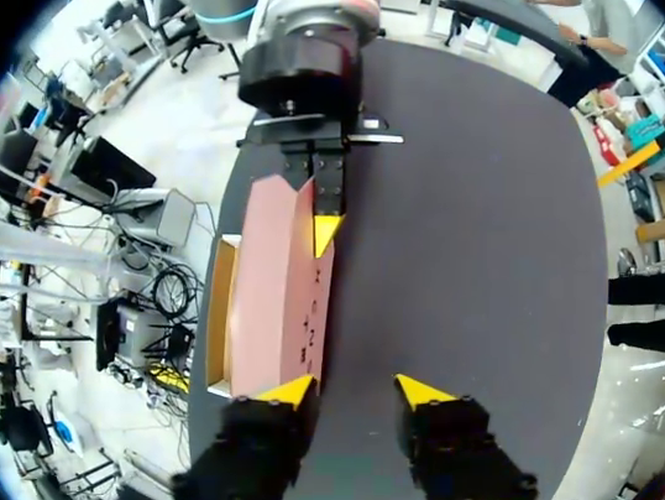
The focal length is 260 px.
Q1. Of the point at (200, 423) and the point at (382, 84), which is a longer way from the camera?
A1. The point at (382, 84).

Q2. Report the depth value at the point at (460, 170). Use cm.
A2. ~34.8 centimeters.

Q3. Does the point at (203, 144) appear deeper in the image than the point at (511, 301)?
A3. Yes.

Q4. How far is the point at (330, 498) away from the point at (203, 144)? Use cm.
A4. ~168.7 centimeters.

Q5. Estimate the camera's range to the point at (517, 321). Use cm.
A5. ~28.7 centimeters.

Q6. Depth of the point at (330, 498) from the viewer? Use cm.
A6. ~24.9 centimeters.

